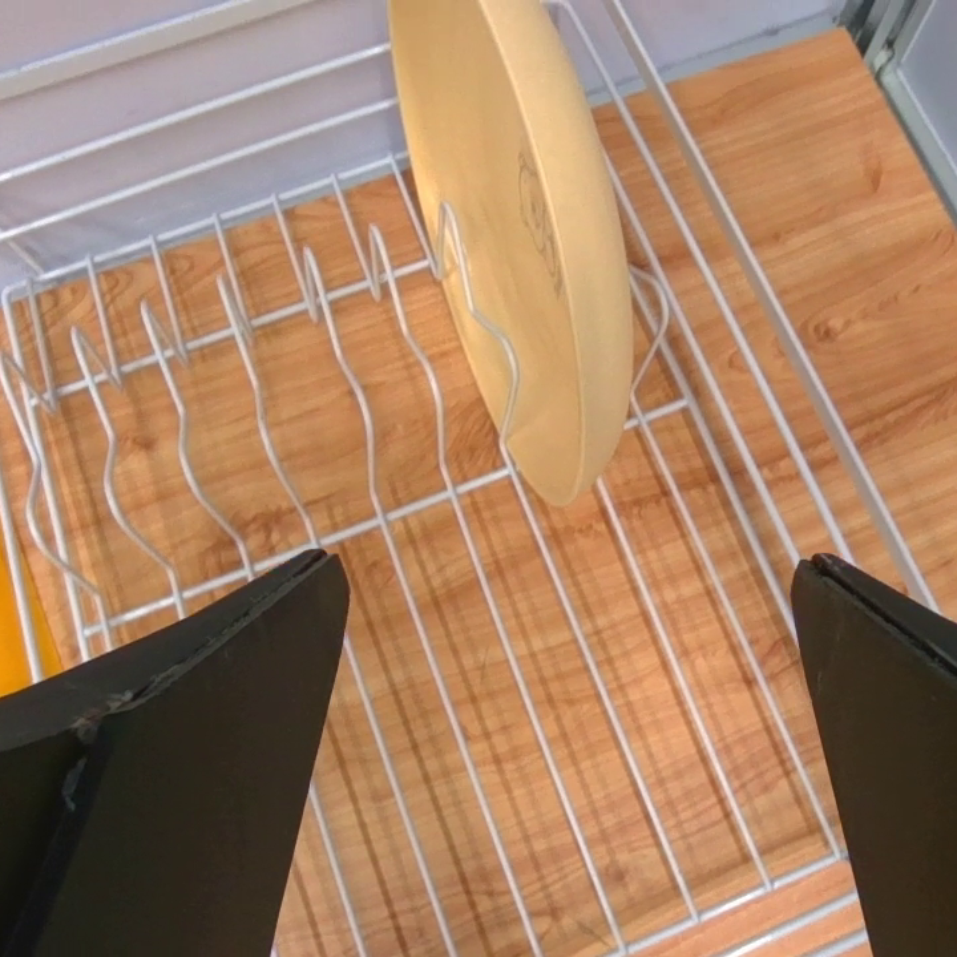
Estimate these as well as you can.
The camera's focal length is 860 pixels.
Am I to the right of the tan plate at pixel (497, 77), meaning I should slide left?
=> Yes.
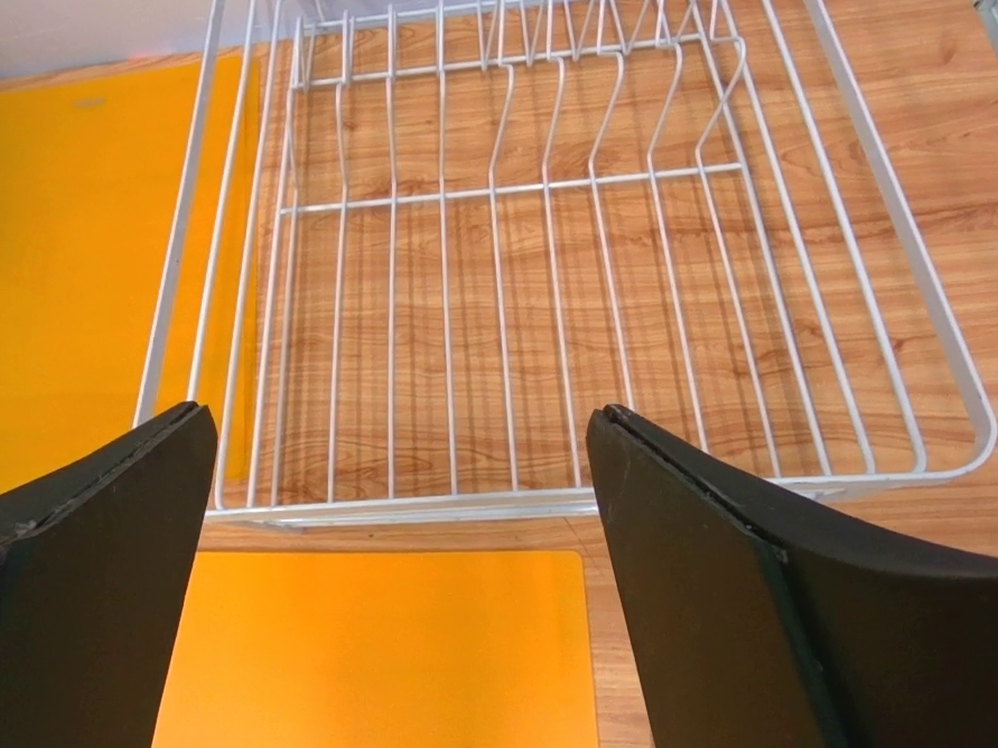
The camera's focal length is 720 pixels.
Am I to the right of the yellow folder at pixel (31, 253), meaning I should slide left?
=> Yes.
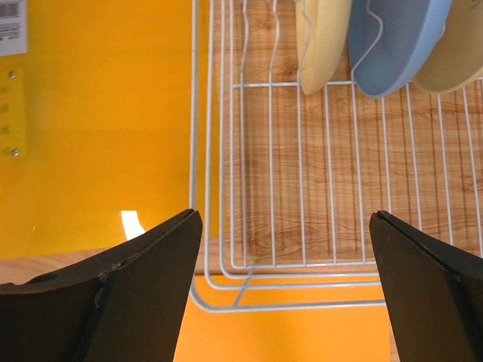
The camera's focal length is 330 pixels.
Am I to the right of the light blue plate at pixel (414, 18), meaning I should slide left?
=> No.
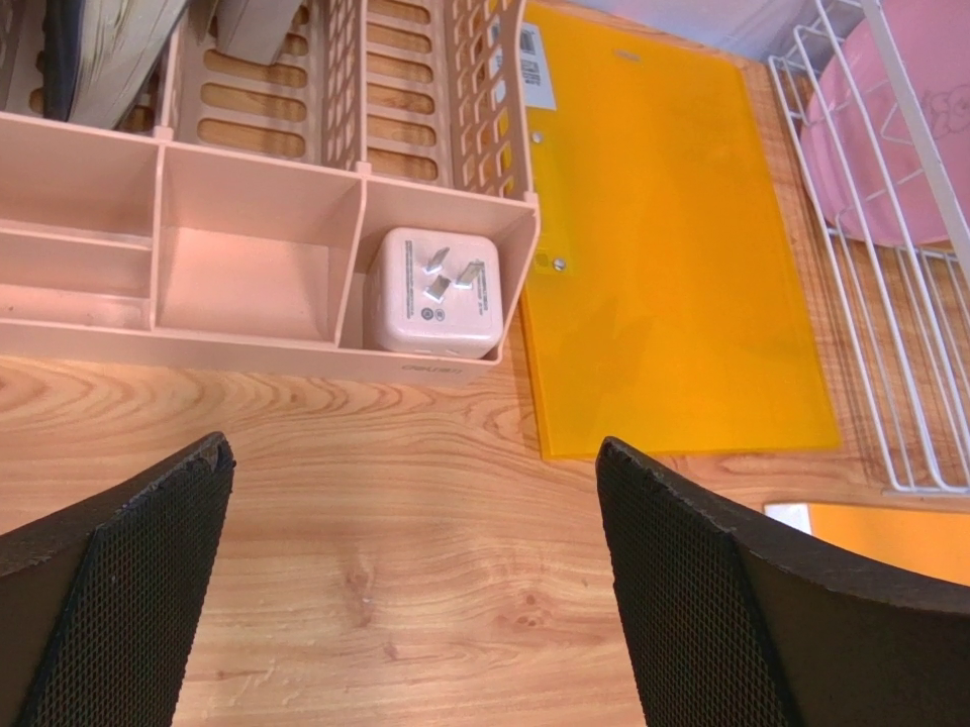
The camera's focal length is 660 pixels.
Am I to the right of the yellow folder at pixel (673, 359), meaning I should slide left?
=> No.
